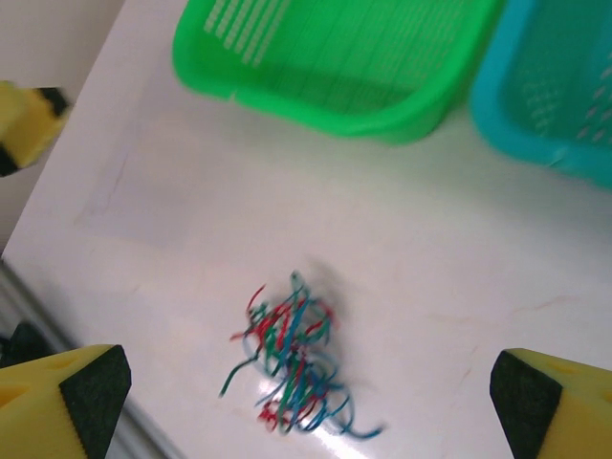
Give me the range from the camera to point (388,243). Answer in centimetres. 29.9
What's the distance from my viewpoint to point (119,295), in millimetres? 440
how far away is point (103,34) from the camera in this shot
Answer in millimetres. 643
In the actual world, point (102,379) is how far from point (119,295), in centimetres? 39.8
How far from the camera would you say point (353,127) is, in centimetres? 22.8
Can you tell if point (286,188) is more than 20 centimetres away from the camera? Yes.
